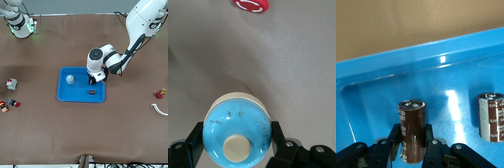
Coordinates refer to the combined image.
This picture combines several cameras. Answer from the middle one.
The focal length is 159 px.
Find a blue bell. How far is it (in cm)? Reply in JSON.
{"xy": [236, 135], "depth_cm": 11.6}
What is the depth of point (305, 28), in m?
0.182
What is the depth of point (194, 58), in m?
0.185
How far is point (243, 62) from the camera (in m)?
0.186
